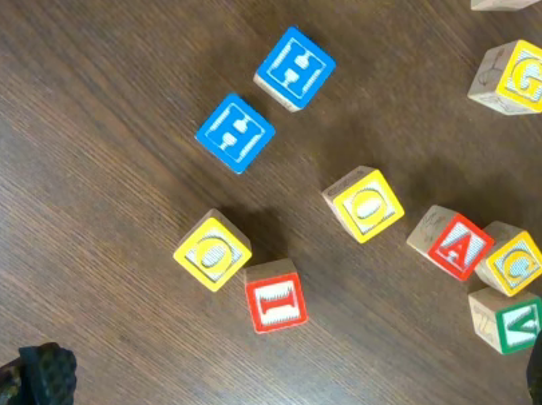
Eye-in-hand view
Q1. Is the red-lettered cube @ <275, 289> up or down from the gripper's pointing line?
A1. down

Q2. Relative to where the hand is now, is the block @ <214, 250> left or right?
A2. left

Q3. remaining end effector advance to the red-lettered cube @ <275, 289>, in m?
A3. 0.123m

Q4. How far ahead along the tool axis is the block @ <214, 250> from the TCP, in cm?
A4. 12.7cm

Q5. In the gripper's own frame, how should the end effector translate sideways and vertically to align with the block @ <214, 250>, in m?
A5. left: 0.038m; down: 0.047m

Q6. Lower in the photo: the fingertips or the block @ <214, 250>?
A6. the fingertips

